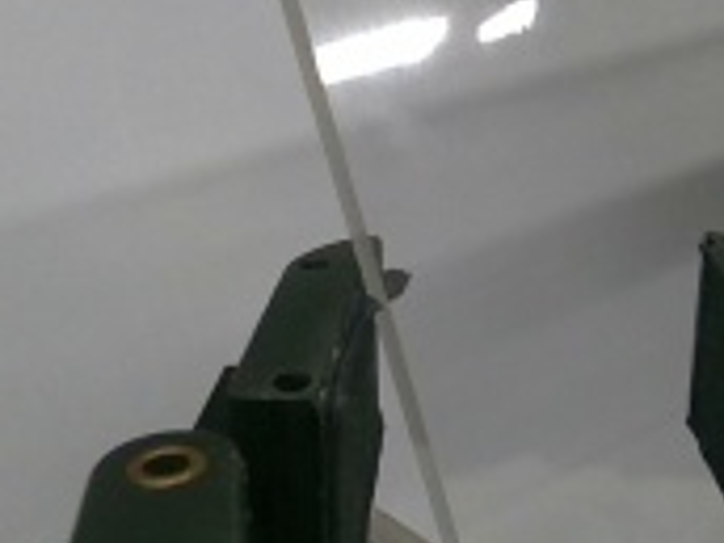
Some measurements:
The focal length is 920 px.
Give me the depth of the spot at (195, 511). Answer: approx. 7.0 cm
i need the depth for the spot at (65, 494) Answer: approx. 16.7 cm
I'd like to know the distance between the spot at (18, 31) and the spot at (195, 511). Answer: approx. 21.1 cm
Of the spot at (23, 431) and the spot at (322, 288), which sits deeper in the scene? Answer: the spot at (23, 431)
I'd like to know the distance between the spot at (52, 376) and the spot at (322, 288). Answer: approx. 10.0 cm
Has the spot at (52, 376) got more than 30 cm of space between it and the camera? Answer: no
